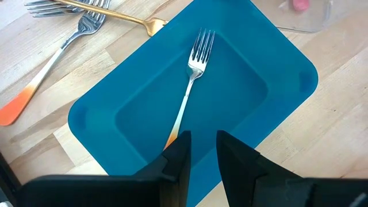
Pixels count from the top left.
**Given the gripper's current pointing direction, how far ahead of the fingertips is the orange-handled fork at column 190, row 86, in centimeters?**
11.3

